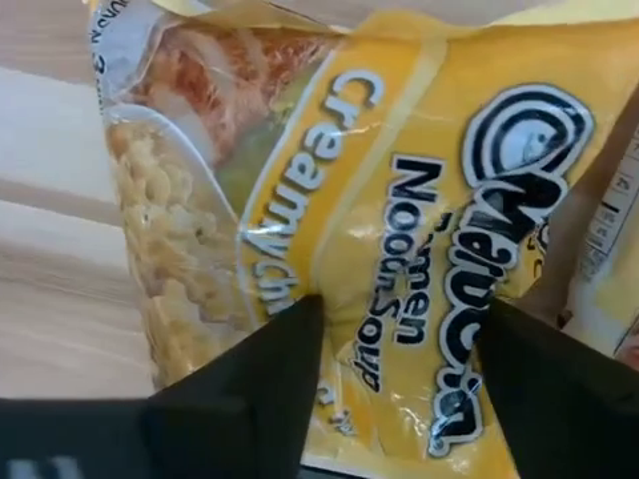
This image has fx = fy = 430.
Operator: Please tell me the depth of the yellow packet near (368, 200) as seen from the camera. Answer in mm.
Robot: 85
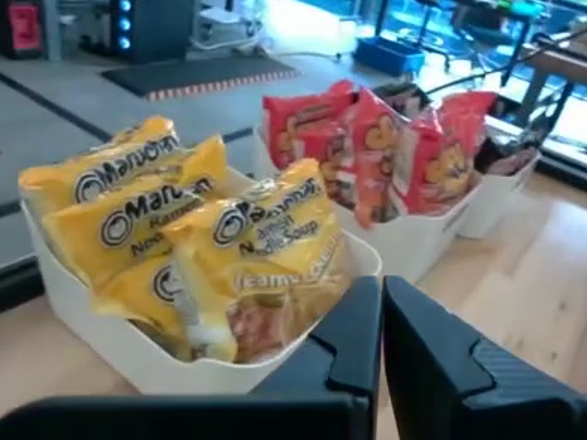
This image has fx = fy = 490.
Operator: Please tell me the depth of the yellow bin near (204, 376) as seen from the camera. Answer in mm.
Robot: 237
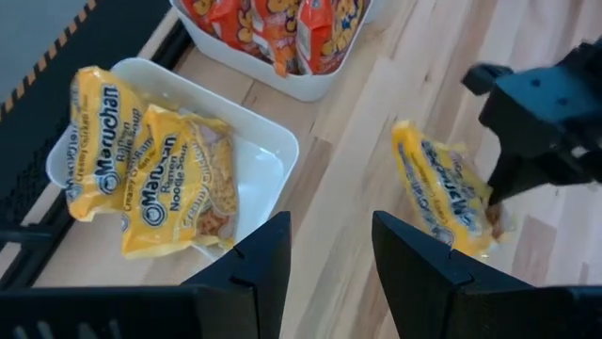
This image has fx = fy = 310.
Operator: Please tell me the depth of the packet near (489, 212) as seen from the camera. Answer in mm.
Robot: 266
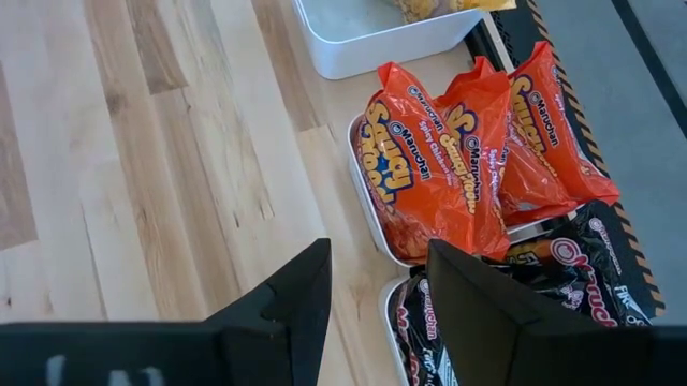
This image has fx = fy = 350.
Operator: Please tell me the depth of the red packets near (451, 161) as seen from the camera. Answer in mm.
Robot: 229
